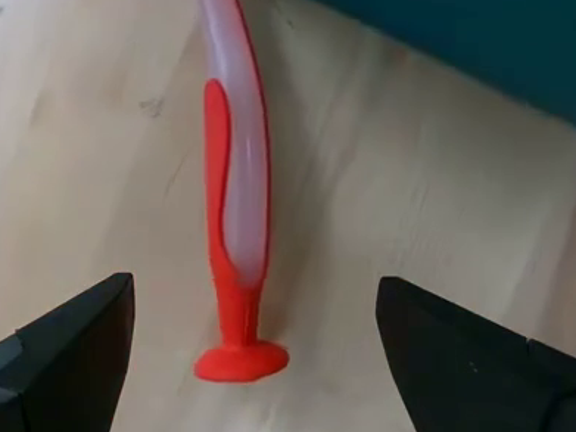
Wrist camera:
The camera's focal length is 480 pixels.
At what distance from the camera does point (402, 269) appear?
approximately 16.6 centimeters
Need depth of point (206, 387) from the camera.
approximately 16.4 centimeters
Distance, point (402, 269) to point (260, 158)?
approximately 6.1 centimeters
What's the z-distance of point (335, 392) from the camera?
approximately 16.4 centimeters
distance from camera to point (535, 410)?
approximately 6.8 centimeters
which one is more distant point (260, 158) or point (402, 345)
point (260, 158)
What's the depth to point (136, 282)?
approximately 16.4 centimeters
